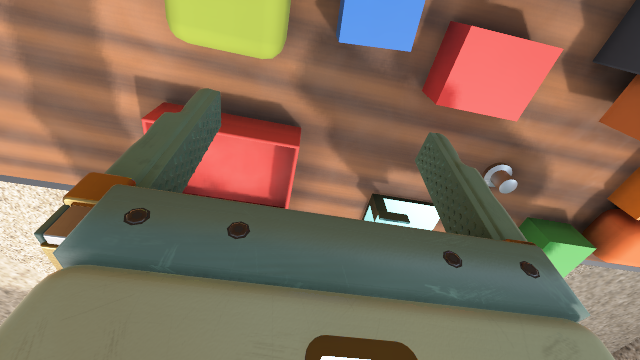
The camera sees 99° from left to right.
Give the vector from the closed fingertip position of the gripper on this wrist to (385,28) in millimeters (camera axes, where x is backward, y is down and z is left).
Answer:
(-85, -101, -53)

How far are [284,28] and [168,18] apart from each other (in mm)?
94

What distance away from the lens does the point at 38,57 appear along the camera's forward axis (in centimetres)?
28.7

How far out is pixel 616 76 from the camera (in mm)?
304

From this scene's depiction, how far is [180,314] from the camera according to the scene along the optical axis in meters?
0.04

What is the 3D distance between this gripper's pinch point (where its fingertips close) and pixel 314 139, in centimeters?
19.5

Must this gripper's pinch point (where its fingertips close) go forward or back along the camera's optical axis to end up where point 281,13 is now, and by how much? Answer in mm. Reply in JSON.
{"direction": "forward", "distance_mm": 76}

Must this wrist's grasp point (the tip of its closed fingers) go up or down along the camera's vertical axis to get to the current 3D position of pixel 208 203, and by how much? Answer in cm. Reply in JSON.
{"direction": "down", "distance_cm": 3.3}

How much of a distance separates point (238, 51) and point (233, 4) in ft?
0.12

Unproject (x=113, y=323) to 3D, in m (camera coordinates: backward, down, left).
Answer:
(-0.041, 0.022, 0.031)

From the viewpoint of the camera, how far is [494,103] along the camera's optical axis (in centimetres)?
27.3

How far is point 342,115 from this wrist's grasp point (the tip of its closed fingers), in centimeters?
18.4

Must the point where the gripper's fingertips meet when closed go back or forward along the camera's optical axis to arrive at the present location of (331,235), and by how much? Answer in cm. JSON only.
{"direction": "back", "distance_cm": 8.6}

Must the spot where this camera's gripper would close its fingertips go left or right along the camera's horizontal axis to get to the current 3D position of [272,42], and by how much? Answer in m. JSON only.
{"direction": "left", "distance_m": 0.043}

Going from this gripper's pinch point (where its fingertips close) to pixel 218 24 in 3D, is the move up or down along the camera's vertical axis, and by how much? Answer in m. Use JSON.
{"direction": "up", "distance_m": 0.098}

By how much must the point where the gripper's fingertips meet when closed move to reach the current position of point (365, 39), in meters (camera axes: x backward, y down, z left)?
(-0.090, -0.094, -0.036)

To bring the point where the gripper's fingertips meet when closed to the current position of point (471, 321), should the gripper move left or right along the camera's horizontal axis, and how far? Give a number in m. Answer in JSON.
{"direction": "right", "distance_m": 0.026}

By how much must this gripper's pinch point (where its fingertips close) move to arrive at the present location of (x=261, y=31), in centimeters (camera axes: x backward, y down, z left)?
(-7.7, -9.4, 5.1)

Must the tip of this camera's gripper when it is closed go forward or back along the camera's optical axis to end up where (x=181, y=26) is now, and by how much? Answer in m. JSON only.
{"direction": "forward", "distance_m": 0.075}
